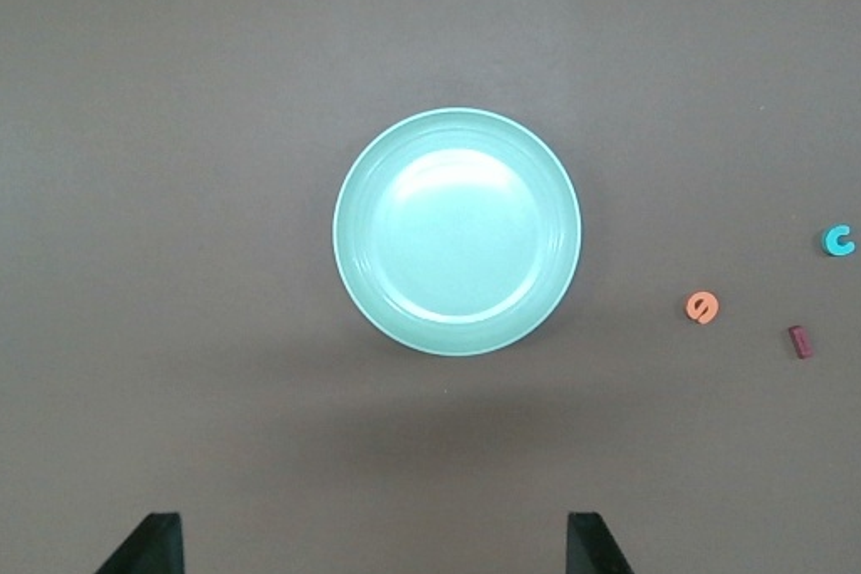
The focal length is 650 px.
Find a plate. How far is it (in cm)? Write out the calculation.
Pixel: (455, 210)
Opposite edges: (369, 319), (544, 144)
Apparent size = sqrt((544 - 369)^2 + (319 - 144)^2) = 247 px
Actual size ≈ 19.6 cm
Depth = focal length * actual size / apparent size = 650 * 19.6 / 247 = 51.6 cm
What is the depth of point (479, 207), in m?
0.536
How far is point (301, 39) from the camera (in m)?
0.530
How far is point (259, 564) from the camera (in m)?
0.583
